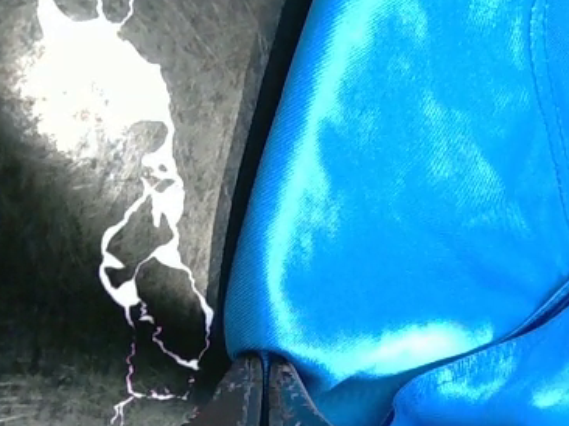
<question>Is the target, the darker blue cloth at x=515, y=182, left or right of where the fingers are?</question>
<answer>right</answer>
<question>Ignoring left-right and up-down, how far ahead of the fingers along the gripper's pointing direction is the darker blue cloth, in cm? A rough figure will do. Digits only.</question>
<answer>6</answer>
